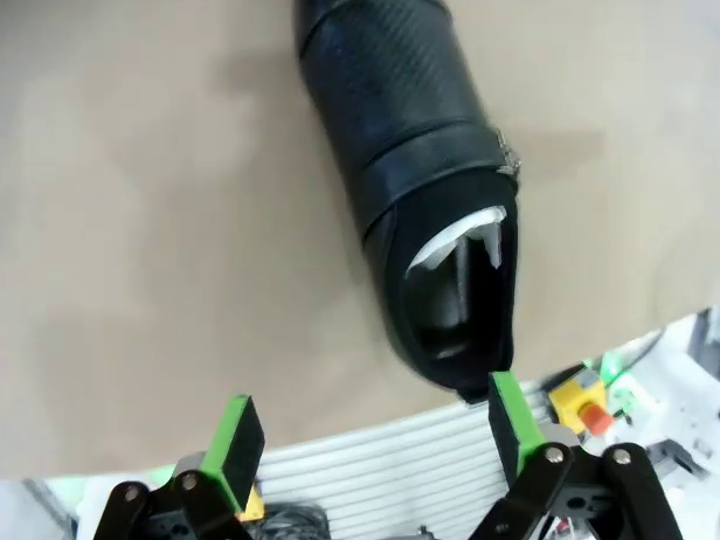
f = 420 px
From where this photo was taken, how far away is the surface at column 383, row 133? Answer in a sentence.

The camera is 173 mm from the surface at column 383, row 133.

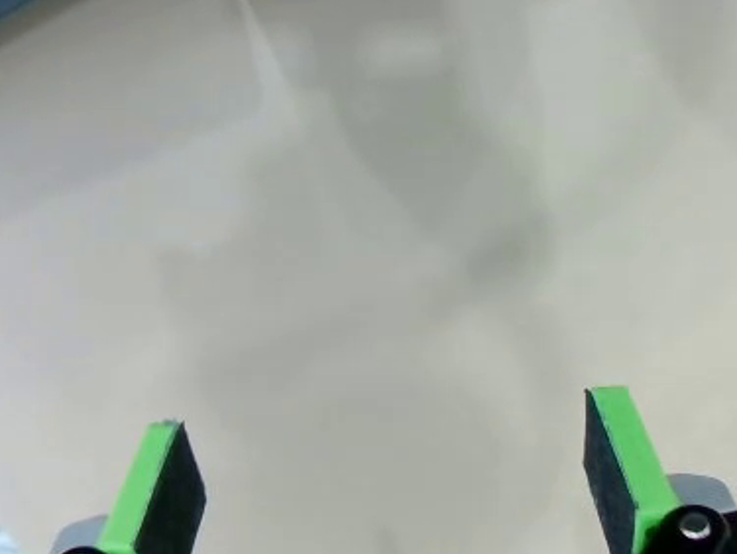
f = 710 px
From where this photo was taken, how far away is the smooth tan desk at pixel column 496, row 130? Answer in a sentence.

The camera is 274 mm from the smooth tan desk at pixel column 496, row 130.

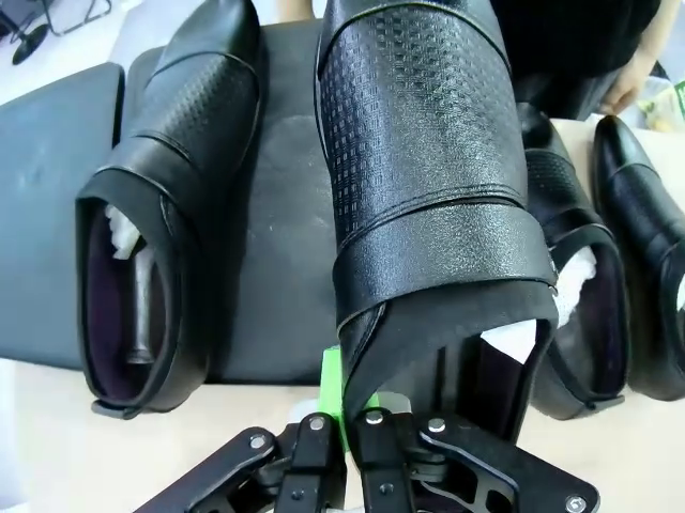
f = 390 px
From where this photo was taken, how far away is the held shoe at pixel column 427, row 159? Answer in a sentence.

The camera is 113 mm from the held shoe at pixel column 427, row 159.

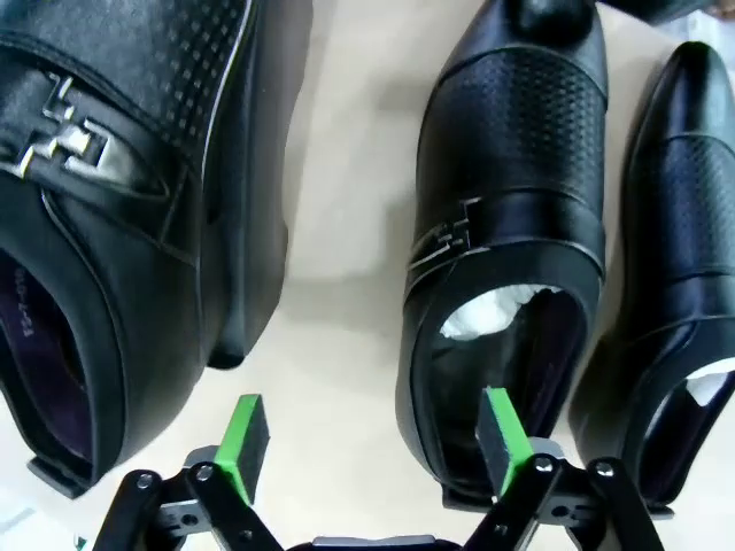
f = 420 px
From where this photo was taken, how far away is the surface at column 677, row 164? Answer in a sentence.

The camera is 165 mm from the surface at column 677, row 164.

